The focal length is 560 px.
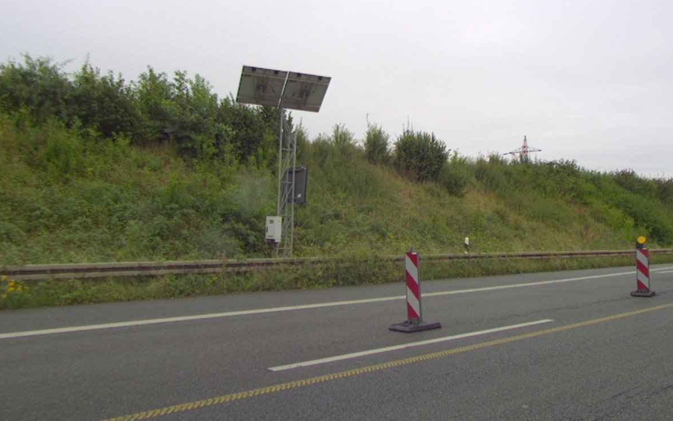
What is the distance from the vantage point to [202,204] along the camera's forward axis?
19.1 metres

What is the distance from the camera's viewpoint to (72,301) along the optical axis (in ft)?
36.2

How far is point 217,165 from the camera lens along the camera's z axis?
22625 millimetres

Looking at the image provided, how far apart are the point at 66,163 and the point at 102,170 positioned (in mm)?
1215

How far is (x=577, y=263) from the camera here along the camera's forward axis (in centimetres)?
2465

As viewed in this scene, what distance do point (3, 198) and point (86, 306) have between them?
730 centimetres

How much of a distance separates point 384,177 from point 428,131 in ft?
15.2

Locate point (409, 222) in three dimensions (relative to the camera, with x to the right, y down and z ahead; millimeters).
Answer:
(3452, 565, 26426)

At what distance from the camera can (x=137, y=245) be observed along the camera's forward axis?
13.7m

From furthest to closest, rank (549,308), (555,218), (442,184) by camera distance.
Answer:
(555,218), (442,184), (549,308)

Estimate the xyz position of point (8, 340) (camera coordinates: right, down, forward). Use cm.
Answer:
(-439, 167, 745)

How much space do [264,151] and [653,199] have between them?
37.7 metres

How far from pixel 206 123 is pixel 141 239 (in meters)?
10.0

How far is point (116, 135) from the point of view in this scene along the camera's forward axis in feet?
71.4

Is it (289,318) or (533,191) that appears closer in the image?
(289,318)

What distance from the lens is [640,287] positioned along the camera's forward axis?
46.8 feet

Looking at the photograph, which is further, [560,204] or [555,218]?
[560,204]

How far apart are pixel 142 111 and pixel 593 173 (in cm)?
4143

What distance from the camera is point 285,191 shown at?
17854 millimetres

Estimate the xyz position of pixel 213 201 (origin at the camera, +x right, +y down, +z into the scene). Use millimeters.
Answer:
(-4213, -288, 19293)

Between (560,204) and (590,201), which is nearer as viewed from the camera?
(560,204)

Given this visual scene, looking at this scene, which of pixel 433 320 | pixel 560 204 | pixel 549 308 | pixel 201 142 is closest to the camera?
pixel 433 320

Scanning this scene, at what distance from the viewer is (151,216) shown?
58.4 feet
